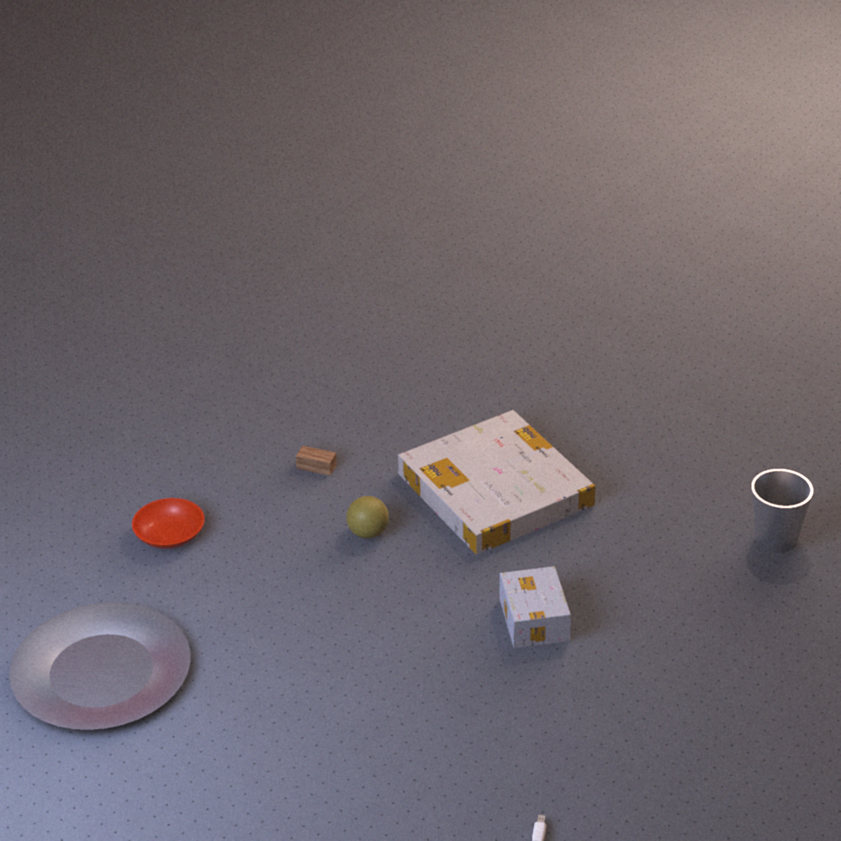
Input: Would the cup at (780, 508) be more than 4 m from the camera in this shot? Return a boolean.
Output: false
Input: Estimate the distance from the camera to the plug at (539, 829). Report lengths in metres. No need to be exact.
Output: 2.3
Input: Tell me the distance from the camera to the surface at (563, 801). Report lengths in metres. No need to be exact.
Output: 2.3
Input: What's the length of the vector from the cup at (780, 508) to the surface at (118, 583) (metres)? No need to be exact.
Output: 0.9
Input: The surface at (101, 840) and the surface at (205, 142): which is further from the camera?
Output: surface at (205, 142)
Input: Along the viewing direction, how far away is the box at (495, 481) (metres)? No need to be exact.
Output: 2.7
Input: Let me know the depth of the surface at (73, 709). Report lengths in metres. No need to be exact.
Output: 2.4
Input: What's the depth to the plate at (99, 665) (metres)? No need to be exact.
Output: 2.5
